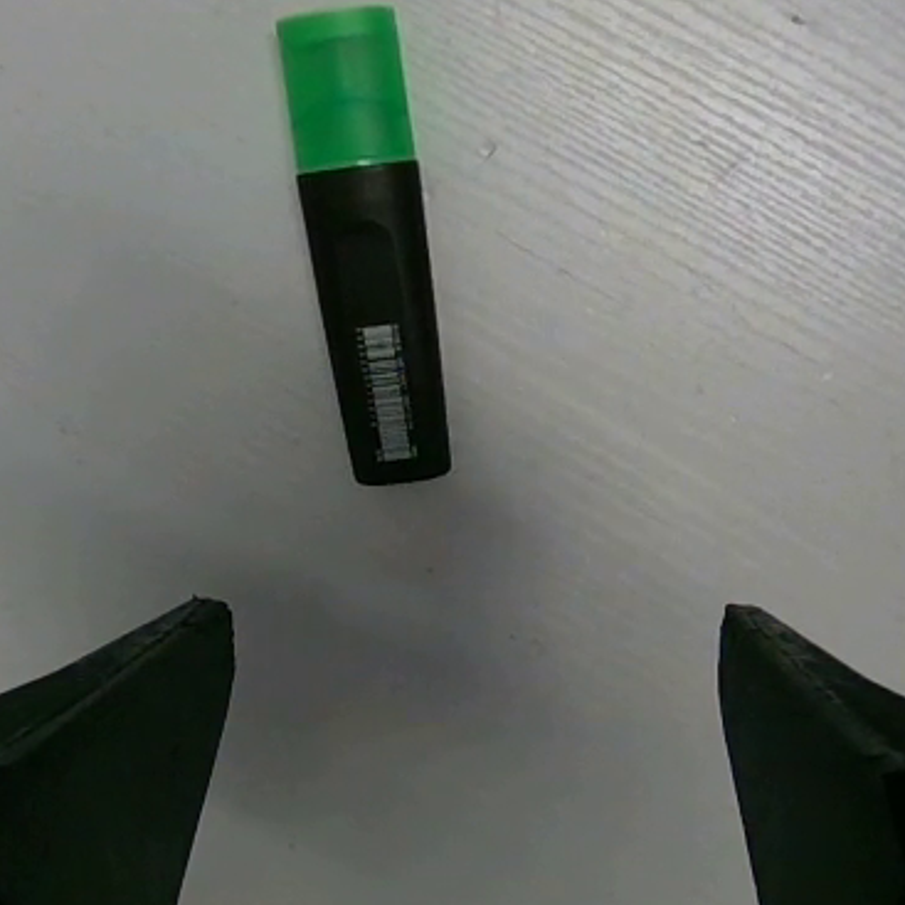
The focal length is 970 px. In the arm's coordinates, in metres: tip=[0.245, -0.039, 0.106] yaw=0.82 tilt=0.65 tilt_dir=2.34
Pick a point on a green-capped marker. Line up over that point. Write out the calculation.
Green-capped marker: pixel (353, 134)
Where the gripper would land: (473, 490)
Offset right in the picture ≈ -0.025 m
Offset up in the picture ≈ 0.083 m
Picture right, in the arm's axes = (cos(yaw), sin(yaw)) = (cos(0.82), sin(0.82)) = (0.682, 0.731)
Picture up, in the arm's axes = (-sin(yaw), cos(yaw)) = (-0.731, 0.682)
Move = offset right · picture right + offset up · picture up = -0.025 · (0.682, 0.731) + 0.083 · (-0.731, 0.682) = (-0.078, 0.038) m
Goal = tip + move = (0.245, -0.039) + (-0.078, 0.038) = (0.167, -0.001) m
Length of the move = √((-0.078)² + 0.038²) = 0.087 m
Lined up before the move (within 0.02 m)? 0.087 ≥ 0.02, so no
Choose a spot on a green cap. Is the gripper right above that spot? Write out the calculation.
Green cap: pixel (341, 55)
Where the gripper would land: (473, 490)
Offset right in the picture ≈ -0.028 m
Offset up in the picture ≈ 0.099 m
Picture right, in the arm's axes = (cos(yaw), sin(yaw)) = (cos(0.82), sin(0.82)) = (0.682, 0.731)
Picture up, in the arm's axes = (-sin(yaw), cos(yaw)) = (-0.731, 0.682)
Move = offset right · picture right + offset up · picture up = -0.028 · (0.682, 0.731) + 0.099 · (-0.731, 0.682) = (-0.091, 0.047) m
Goal = tip + move = (0.245, -0.039) + (-0.091, 0.047) = (0.154, 0.008) m
Length of the move = √((-0.091)² + 0.047²) = 0.102 m
Lined up (within 0.02 m)? 0.102 ≥ 0.02, so no
